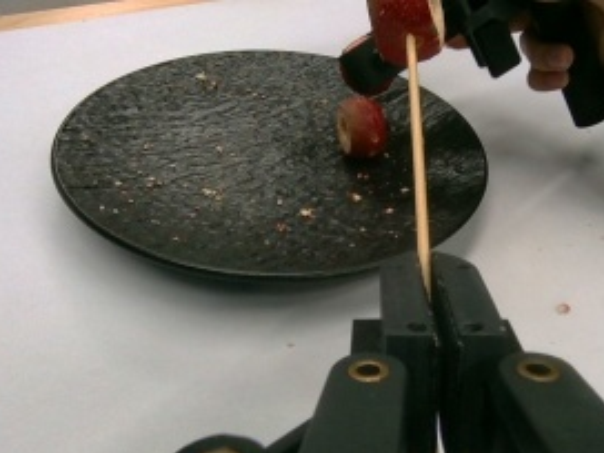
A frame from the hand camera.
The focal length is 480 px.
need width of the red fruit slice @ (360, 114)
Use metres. 0.026 m, roughly.
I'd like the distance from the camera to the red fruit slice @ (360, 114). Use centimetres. I'd estimate 24.2 cm.
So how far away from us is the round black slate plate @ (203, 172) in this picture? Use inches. 9.2 in from the camera.
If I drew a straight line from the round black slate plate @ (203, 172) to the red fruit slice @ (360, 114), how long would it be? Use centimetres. Estimated: 8.3 cm.
